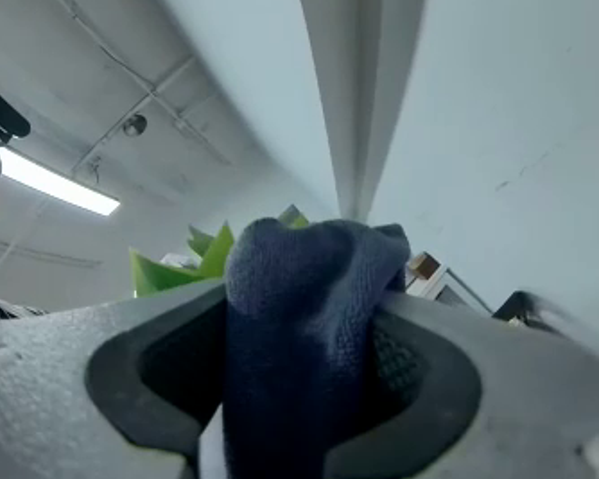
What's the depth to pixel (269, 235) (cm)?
10
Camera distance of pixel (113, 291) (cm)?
353
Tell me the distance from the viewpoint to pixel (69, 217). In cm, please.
279
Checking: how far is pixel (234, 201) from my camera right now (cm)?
347
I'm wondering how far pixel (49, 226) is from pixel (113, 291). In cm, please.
126
